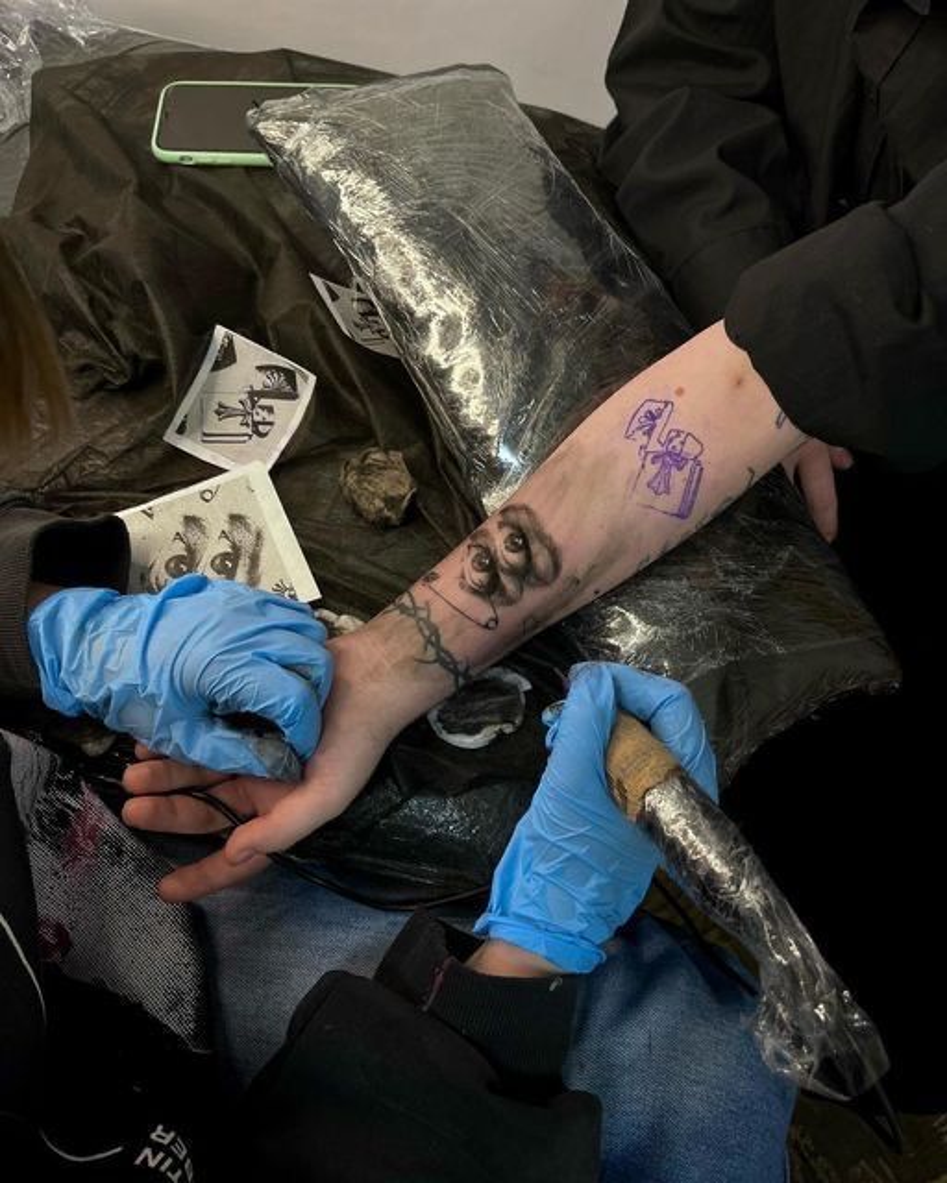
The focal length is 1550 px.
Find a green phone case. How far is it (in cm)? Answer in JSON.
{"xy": [222, 156], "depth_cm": 96.6}
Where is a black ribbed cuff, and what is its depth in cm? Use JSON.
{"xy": [485, 1002], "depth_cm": 69.6}
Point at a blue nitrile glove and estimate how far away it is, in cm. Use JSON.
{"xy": [585, 823], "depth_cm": 72.5}
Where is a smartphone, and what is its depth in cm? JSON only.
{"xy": [215, 121], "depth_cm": 97.6}
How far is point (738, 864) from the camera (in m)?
0.655
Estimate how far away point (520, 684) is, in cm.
83.6
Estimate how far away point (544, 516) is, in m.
0.775
